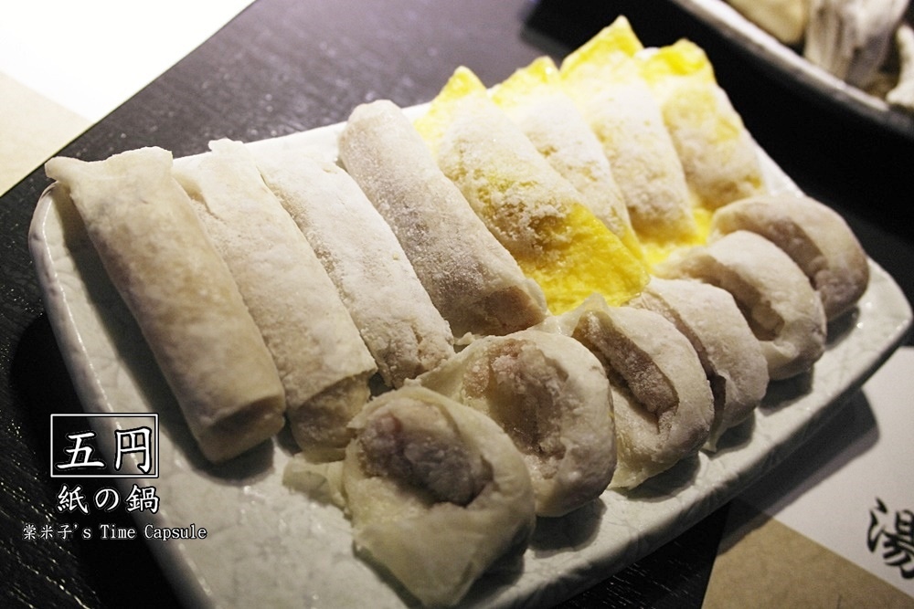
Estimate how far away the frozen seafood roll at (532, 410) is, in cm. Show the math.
Edges: (476, 340), (607, 487)
True size ≈ 5.0 cm
Size in the image = √((607 − 476)² + (487 − 340)²) = 197 px
Focal length ≈ 910 px
Depth = focal length × true size ÷ size in the image = 910 × 5.0 ÷ 197 = 23.1 cm
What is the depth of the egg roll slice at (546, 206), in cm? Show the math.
Edges: (434, 98), (619, 305)
True size ≈ 8.5 cm
Size in the image = √((619 − 434)² + (305 − 98)²) = 278 px
Depth = focal length × true size ÷ size in the image = 910 × 8.5 ÷ 278 = 27.8 cm
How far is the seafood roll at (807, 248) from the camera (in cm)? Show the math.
Edges: (725, 205), (855, 305)
True size ≈ 5.4 cm
Size in the image = √((855 − 725)² + (305 − 205)²) = 164 px
Depth = focal length × true size ÷ size in the image = 910 × 5.4 ÷ 164 = 30.0 cm
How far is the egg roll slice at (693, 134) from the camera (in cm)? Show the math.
Edges: (670, 44), (736, 200)
True size ≈ 6.1 cm
Size in the image = √((736 − 670)² + (200 − 44)²) = 169 px
Depth = focal length × true size ÷ size in the image = 910 × 6.1 ÷ 169 = 32.8 cm
